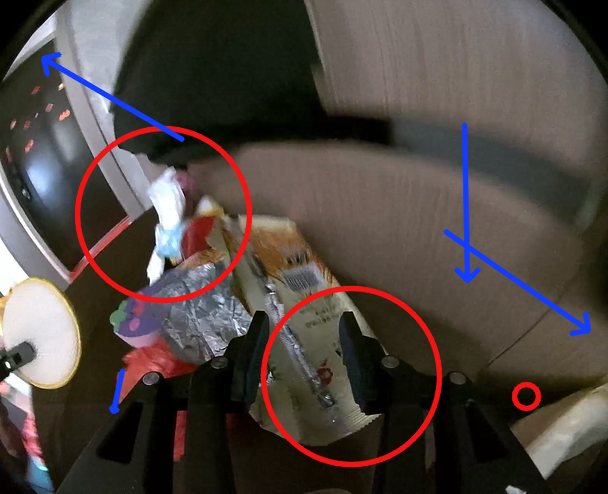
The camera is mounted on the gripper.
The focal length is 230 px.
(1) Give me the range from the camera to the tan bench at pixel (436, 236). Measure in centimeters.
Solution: 11cm
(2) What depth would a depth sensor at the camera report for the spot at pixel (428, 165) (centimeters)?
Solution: 10cm
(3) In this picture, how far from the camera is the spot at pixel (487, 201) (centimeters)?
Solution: 8cm
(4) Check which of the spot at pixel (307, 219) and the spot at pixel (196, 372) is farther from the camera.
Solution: the spot at pixel (307, 219)
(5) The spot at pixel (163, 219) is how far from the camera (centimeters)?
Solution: 23cm
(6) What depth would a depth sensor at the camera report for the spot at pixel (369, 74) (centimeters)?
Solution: 8cm
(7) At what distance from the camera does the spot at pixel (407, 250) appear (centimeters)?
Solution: 14cm
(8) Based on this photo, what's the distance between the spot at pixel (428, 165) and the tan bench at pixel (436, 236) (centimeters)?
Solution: 4cm
